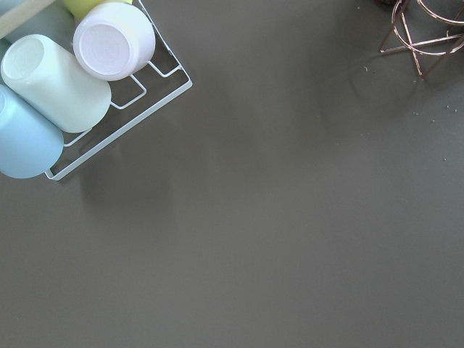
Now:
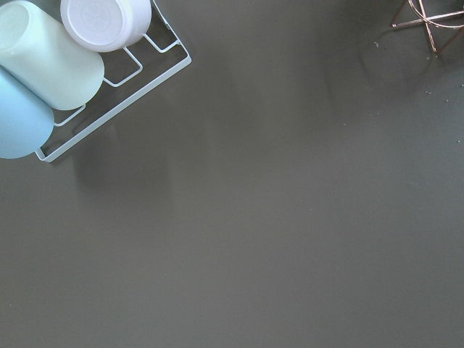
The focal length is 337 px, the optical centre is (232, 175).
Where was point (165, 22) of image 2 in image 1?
[168, 49]
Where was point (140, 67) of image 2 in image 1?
[144, 91]
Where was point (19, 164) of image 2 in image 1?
[28, 182]
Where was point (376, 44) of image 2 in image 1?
[366, 68]
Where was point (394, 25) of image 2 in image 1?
[382, 51]
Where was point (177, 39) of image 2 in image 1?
[179, 64]
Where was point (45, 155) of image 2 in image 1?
[53, 174]
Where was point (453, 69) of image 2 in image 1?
[438, 92]
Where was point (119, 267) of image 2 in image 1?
[123, 282]
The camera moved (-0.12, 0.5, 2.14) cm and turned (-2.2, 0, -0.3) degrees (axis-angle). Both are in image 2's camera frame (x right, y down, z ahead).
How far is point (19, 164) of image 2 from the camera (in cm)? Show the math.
Match in image 1: (28, 182)
Lens distortion: small
With the camera's turn undone = (28, 182) rotated by (2.2, 0, 0.3) degrees = (28, 168)
Disparity in x = 28 − 19 = 9 px, too small to triangulate
Estimated depth ≈ 43.6 cm
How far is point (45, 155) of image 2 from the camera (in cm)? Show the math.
Match in image 1: (53, 174)
Lens distortion: small
With the camera's turn undone = (53, 174) rotated by (2.2, 0, 0.3) degrees = (53, 160)
Disparity in x = 53 − 45 = 8 px, too small to triangulate
Estimated depth ≈ 43.0 cm
